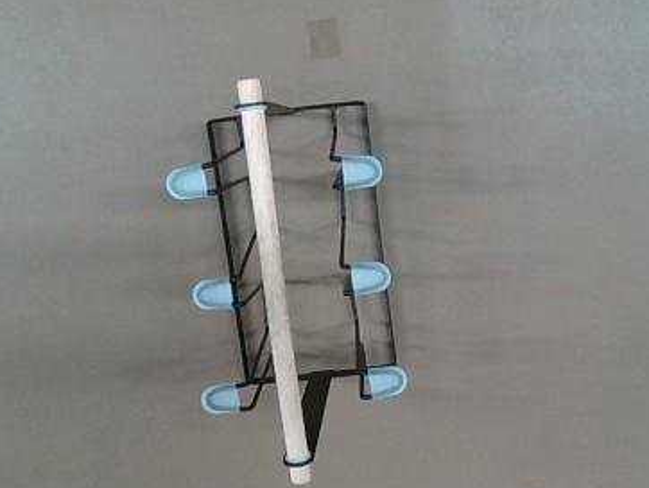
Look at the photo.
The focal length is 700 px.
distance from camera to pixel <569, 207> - 568mm
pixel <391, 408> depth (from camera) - 608mm
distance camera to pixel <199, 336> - 611mm
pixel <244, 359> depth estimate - 610mm
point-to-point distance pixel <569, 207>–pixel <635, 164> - 63mm
